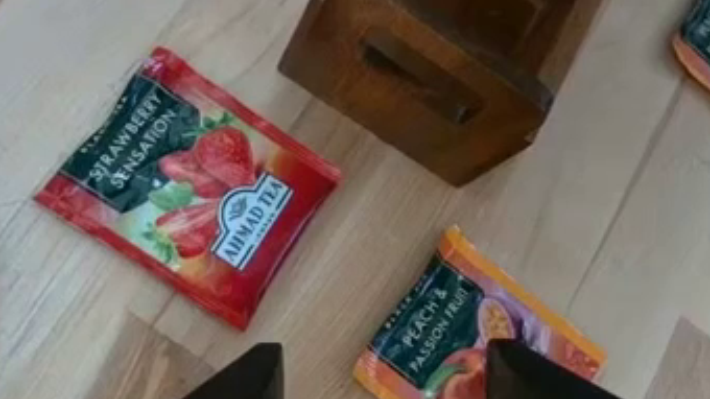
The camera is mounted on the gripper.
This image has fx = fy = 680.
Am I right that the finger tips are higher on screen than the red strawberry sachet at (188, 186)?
No.

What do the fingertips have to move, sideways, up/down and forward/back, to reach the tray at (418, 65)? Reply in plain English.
Estimate: 16 millimeters to the right, 41 millimeters up and 106 millimeters forward.

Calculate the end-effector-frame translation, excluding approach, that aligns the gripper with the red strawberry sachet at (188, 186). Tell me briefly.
That's 55 millimeters to the left and 3 millimeters up.

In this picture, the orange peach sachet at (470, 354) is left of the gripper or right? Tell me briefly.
I'm going with right.

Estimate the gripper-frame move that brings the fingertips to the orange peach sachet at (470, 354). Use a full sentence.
You'd move 38 millimeters to the right, 55 millimeters down and 110 millimeters forward.

